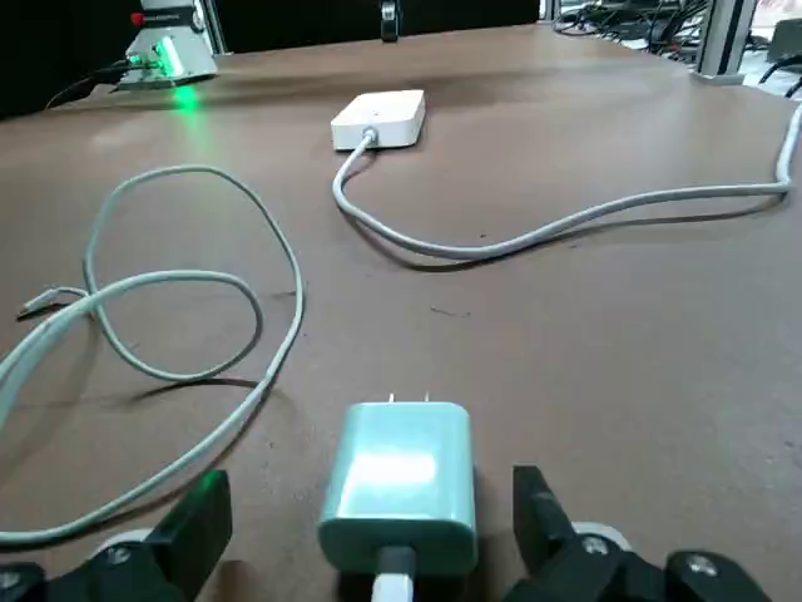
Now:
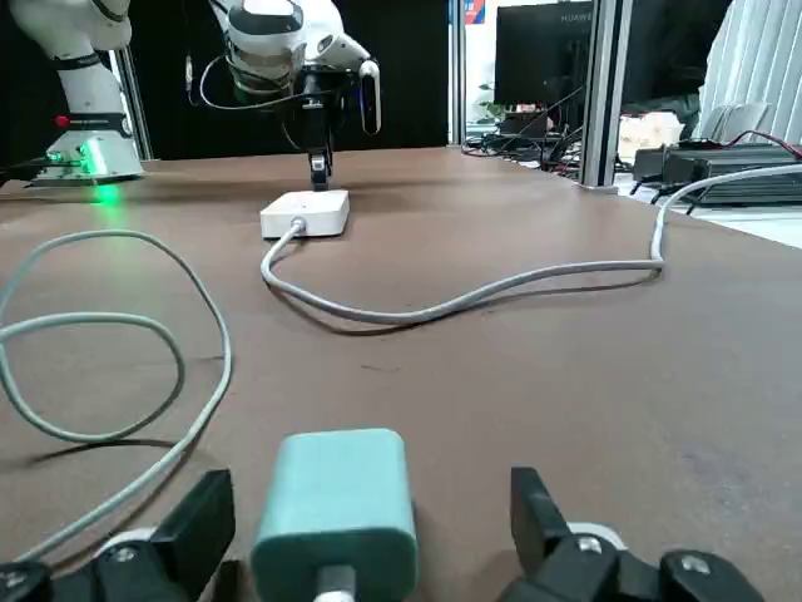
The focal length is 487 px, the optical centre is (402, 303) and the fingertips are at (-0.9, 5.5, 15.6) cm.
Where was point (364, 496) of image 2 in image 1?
[424, 481]
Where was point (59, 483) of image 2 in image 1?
[161, 420]
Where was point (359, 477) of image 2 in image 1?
[419, 458]
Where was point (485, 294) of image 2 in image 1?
[571, 224]
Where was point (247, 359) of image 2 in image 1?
[318, 296]
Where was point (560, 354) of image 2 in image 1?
[651, 303]
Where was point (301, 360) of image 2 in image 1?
[372, 300]
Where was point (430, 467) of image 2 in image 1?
[495, 430]
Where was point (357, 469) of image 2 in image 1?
[419, 450]
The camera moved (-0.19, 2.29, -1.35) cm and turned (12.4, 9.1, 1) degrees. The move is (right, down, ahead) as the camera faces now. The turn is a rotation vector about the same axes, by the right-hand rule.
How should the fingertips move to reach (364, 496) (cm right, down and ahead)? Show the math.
In image 1: (424, 481)
Lens distortion: small
Without the rotation = (424, 481) rotated by (-12.4, -9.1, -1) degrees = (349, 615)
Parallax in y = 615 - 496 = 119 px
Pixels from centre = 615 - 303 = 312 px
Depth = (focal length * move down - pixels from centre * move ahead) / parallax = (487 * 2.29 - 312 * (-1.35)) / 119 = (1115.23 - (-421.2)) / 119 = 1536.43 / 119 = 12.9 cm
Right of the camera = (x - centre x) * depth / focal length = (364 - 402) * 12.9 / 487 = -1.0 cm
Down from the camera = (y - centre y) * depth / focal length = (496 - 303) * 12.9 / 487 = 5.1 cm
From the fingertips = (right, down, depth) - fingertips = (-1.0, 5.1, 12.9) - (-0.9, 5.5, 15.6) = (-0.1, -0.4, -2.7) cm
Between the fingers? maybe
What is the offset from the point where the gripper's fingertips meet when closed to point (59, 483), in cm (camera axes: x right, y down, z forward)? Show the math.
In image 1: (161, 420)
Lens distortion: small
Without the rotation = (161, 420) rotated by (-12.4, -9.1, -1) degrees = (31, 566)
Parallax in y = 566 - 483 = 83 px
Pixels from centre = 566 - 303 = 263 px
Depth = (focal length * move down - pixels from centre * move ahead) / parallax = (487 * 2.29 - 263 * (-1.35)) / 83 = (1115.23 - (-355.05)) / 83 = 1470.28 / 83 = 17.7 cm
Right of the camera ~ -12.6 cm
Down from the camera ~ 6.7 cm
From the fingertips = (right, down, depth) - fingertips = (-12.6, 6.7, 17.7) - (-0.9, 5.5, 15.6) = (-11.7, 1.2, 2.1) cm
Between the fingers? no
